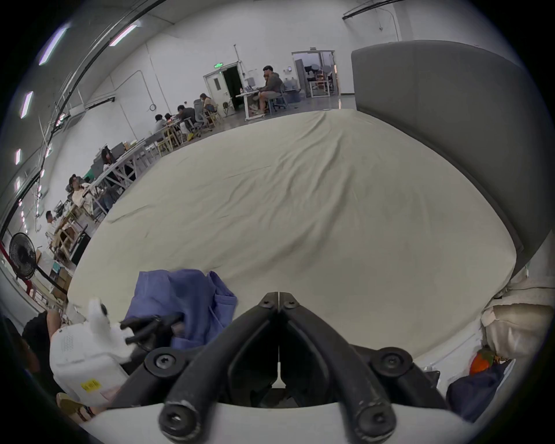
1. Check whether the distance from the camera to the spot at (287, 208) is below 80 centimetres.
yes
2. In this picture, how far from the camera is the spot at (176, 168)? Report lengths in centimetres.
around 82.3 centimetres
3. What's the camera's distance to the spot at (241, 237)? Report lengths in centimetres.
around 34.6 centimetres
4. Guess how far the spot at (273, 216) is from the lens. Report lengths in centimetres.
around 37.0 centimetres
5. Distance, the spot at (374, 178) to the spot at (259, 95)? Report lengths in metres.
around 4.204 metres
